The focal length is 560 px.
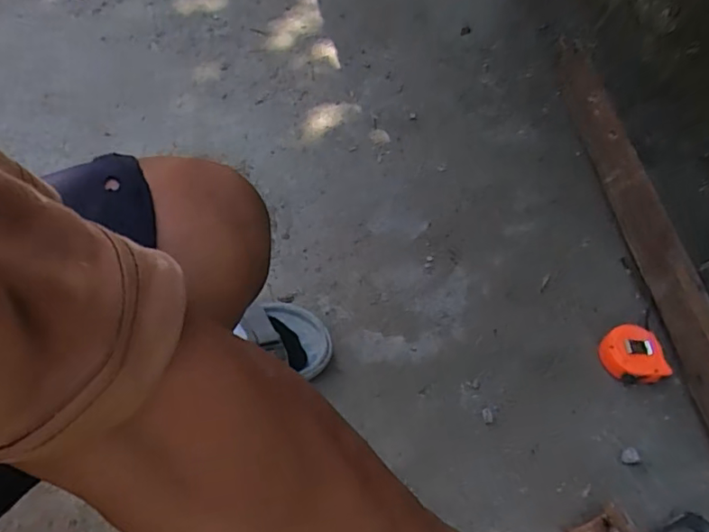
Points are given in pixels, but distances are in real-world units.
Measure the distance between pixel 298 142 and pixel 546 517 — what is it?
0.61m

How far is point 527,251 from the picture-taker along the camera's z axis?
79.0 cm

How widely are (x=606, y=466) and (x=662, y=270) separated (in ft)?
0.89

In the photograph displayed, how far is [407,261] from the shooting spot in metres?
0.77

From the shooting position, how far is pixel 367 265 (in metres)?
0.76

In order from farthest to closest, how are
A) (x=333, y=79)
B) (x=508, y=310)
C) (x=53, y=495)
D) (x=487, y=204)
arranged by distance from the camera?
(x=333, y=79) > (x=487, y=204) > (x=508, y=310) > (x=53, y=495)

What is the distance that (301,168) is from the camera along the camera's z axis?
0.84m

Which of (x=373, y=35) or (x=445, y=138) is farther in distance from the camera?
(x=373, y=35)

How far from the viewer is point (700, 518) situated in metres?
0.60

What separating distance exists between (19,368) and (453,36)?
3.381ft

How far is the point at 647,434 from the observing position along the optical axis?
2.177 feet

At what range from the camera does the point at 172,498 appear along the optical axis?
0.630 feet

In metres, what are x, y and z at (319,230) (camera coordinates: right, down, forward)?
(-0.049, -0.050, 0.785)

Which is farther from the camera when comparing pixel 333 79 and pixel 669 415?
pixel 333 79

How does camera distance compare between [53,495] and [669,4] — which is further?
[669,4]

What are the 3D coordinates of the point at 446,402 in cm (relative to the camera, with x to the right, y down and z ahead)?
(11.0, 16.4, 67.0)

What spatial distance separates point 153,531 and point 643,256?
74.0 centimetres

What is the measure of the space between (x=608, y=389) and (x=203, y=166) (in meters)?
0.60

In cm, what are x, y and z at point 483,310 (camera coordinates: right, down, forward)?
(17.0, 5.9, 73.3)

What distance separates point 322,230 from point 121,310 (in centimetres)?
62.6

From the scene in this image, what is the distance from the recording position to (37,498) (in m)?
0.57

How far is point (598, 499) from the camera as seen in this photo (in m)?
0.62

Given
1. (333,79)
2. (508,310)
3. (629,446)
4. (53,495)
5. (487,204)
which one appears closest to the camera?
(53,495)
